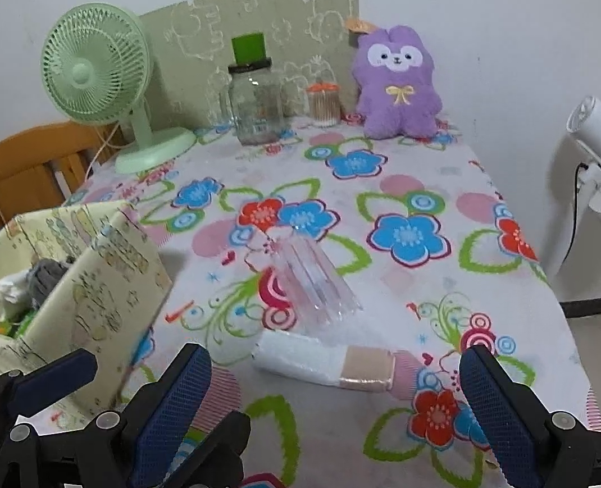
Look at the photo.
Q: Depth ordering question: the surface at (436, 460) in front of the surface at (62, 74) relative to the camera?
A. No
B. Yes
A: B
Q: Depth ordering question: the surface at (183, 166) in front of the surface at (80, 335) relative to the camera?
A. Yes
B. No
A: B
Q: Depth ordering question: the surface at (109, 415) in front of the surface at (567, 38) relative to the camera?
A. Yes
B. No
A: A
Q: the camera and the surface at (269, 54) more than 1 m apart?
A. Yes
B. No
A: B
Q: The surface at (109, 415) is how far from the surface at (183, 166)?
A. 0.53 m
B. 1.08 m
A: A
